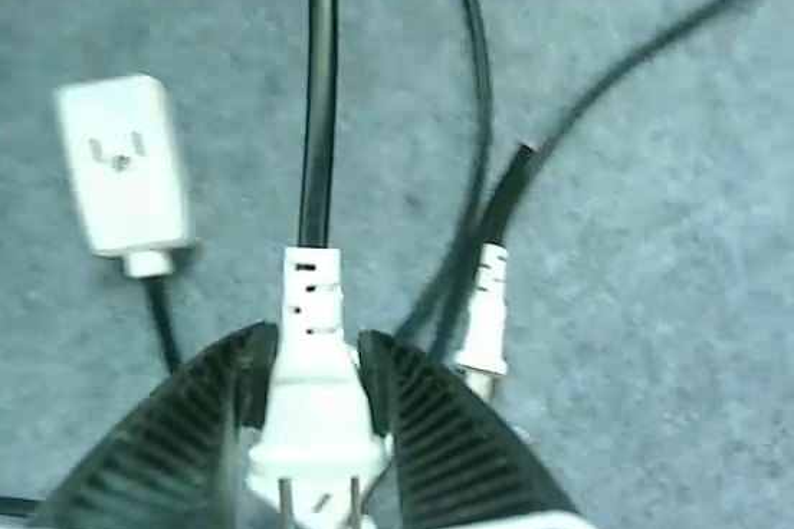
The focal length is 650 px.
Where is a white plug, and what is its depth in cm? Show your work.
Location: (127, 174)
Opposite edges: (109, 79), (146, 275)
Size in the image = sqrt((146 - 109)^2 + (275 - 79)^2) = 199 px
Actual size: about 5.5 cm
Distance from the camera = focal length * actual size / size in the image = 650 * 5.5 / 199 = 18.0 cm
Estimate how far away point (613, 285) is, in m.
0.201
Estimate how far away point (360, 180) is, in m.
0.199
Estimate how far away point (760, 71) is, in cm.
20.4
